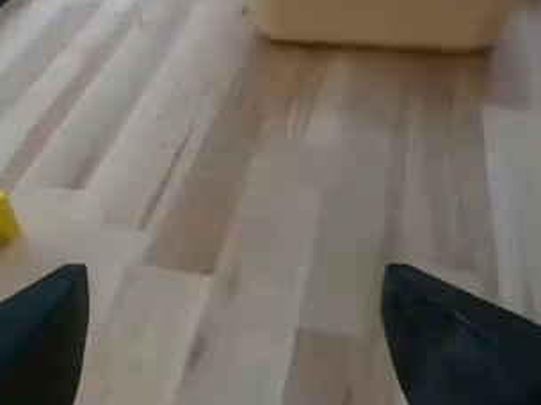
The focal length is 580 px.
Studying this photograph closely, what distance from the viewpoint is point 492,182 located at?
337 mm

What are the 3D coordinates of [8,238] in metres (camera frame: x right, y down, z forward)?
(-0.141, 0.020, 0.294)

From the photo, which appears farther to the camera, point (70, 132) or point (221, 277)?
point (70, 132)

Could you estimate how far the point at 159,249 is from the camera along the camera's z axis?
293 millimetres

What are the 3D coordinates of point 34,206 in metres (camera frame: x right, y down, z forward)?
(-0.134, 0.003, 0.313)

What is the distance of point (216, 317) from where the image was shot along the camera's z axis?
0.265m

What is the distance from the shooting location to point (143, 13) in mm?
489

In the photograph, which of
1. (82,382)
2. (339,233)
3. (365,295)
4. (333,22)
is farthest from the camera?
(333,22)

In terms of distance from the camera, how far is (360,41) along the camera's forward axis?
0.432 meters

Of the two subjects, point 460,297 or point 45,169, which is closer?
point 460,297

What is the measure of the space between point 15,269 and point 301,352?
149 mm

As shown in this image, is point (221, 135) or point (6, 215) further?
point (221, 135)

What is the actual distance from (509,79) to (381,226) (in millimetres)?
175

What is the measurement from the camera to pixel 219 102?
1.286 ft

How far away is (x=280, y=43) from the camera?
44.9 centimetres

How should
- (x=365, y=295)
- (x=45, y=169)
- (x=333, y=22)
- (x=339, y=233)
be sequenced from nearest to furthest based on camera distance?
(x=365, y=295) → (x=339, y=233) → (x=45, y=169) → (x=333, y=22)

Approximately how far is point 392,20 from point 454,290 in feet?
1.151

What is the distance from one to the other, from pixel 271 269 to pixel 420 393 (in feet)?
0.629

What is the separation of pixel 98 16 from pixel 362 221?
12.25 inches

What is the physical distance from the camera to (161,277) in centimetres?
28.1

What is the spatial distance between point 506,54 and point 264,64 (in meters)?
0.172

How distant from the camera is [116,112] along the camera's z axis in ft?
1.247

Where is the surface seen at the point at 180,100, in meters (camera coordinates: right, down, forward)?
(-0.063, -0.070, 0.391)
